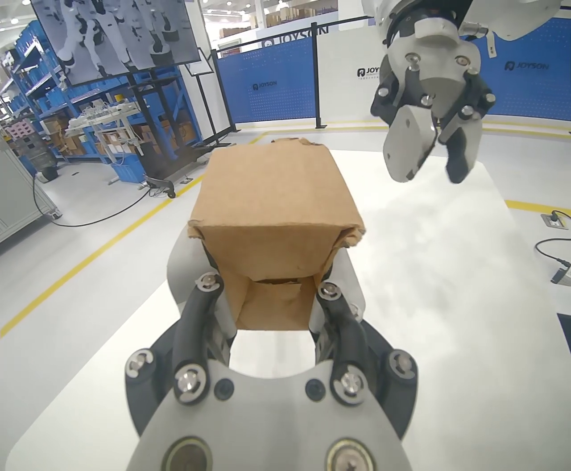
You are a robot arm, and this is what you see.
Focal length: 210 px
The z-distance from the camera to pixel column 198, row 344 is 0.07 meters.
In this image, the depth of pixel column 144, row 196 is roughly 2.24 meters.
Seen from the camera, pixel column 304, row 245 lies at a depth of 0.08 meters.
Of pixel column 300, row 100 and pixel column 402, row 300, the one sitting further away is pixel column 300, row 100.
